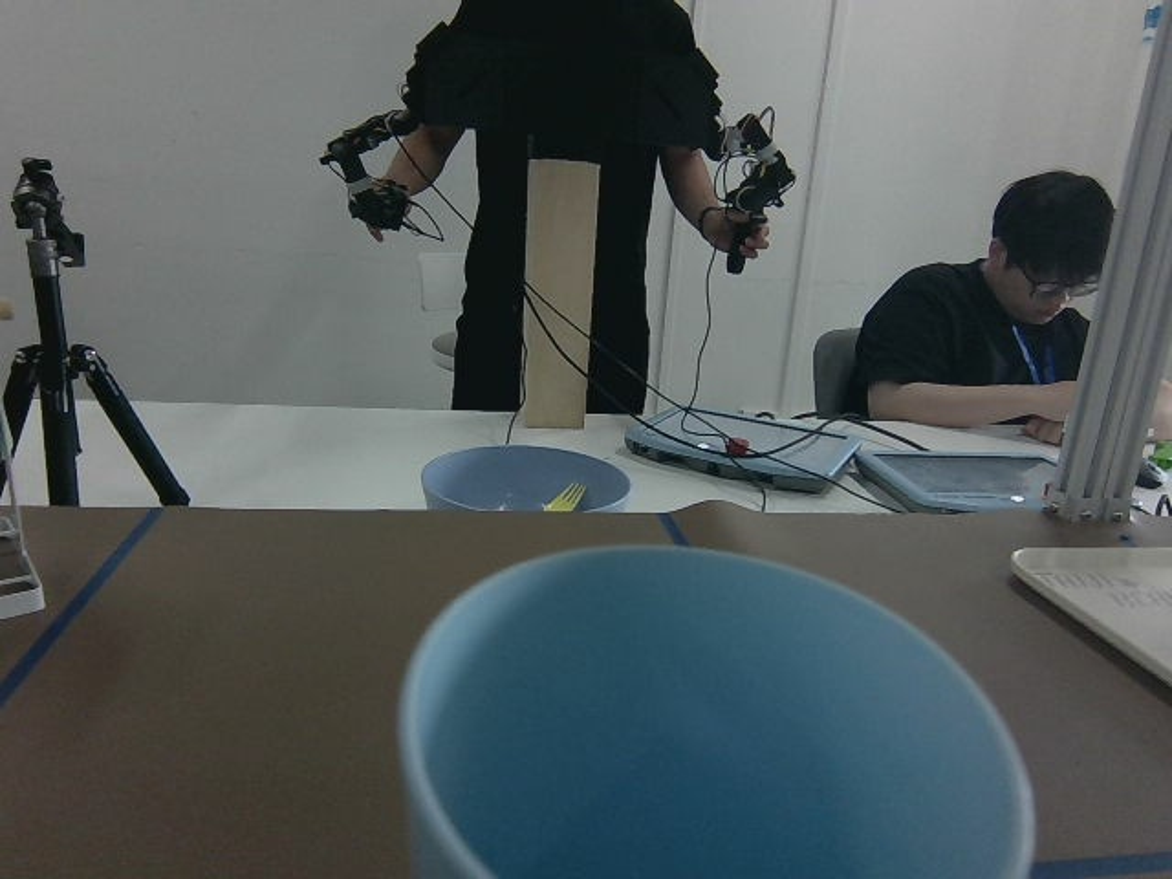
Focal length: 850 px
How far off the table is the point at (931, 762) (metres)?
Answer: about 0.172 m
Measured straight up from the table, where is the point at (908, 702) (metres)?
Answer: about 0.177 m
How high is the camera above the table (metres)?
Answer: about 0.269 m
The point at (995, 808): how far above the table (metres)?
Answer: about 0.176 m
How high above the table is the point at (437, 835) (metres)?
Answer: about 0.182 m
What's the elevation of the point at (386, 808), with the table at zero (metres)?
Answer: about 0.000 m
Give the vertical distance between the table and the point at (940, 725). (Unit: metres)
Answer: about 0.177 m
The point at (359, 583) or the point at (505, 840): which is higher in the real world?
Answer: the point at (505, 840)
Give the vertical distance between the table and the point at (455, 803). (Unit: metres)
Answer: about 0.152 m
